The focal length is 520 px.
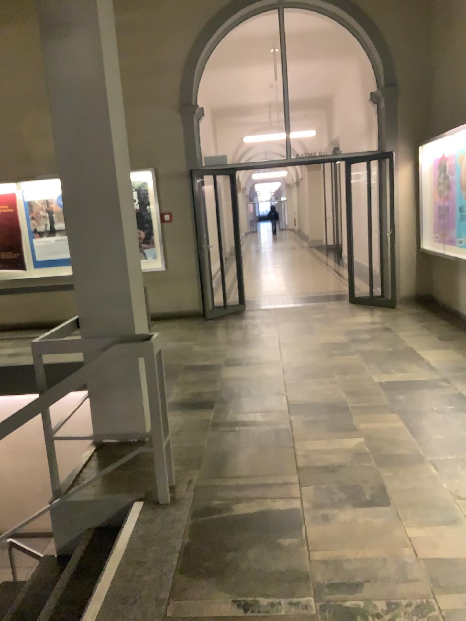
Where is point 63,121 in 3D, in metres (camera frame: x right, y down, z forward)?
(-1.06, -1.15, 3.27)

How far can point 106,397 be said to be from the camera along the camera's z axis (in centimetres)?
350

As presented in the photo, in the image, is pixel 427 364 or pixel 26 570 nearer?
pixel 26 570

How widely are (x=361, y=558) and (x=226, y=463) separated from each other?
3.67 ft

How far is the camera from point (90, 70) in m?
3.20

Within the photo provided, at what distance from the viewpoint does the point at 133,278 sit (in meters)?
3.52

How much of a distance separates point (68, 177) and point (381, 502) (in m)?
2.65

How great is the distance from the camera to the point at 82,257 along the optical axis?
134 inches

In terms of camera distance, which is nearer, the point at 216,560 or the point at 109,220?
the point at 216,560

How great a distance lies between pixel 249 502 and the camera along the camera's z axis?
2.73 metres

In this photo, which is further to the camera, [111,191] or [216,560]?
[111,191]

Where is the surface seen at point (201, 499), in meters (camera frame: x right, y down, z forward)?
(-0.16, 1.06, 2.79)

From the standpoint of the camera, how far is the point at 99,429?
3.53 m

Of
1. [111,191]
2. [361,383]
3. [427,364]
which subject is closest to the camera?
[111,191]

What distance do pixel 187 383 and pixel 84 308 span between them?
147 centimetres

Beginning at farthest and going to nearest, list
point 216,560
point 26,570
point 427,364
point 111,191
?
point 427,364 → point 111,191 → point 26,570 → point 216,560

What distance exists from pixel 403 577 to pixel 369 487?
0.68 metres

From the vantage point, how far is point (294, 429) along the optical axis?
11.7ft

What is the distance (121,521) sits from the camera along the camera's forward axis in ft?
9.47

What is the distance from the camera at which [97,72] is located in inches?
127

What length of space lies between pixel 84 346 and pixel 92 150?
4.23 ft

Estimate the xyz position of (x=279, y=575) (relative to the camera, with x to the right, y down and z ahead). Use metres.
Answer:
(0.20, 1.14, 2.17)

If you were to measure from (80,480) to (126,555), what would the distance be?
872 mm
